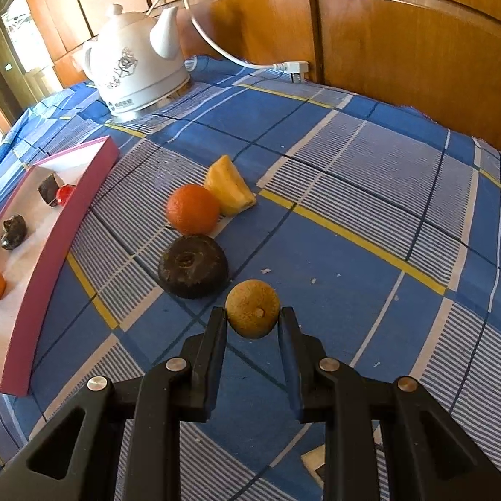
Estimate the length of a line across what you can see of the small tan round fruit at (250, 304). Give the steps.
True size ≈ 2.7 cm
Edge pixels: (240, 282), (266, 335)
Apparent size = sqrt((266 - 240)^2 + (335 - 282)^2) = 59 px
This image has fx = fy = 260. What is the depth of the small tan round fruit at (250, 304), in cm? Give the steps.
Distance from the camera = focal length * true size / apparent size = 260 * 2.7 / 59 = 11.9 cm
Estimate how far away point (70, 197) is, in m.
0.209
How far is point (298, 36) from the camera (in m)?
0.289
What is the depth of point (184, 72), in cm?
34.5
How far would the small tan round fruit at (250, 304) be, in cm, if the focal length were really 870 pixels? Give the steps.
Distance from the camera = focal length * true size / apparent size = 870 * 2.7 / 59 = 39.8 cm
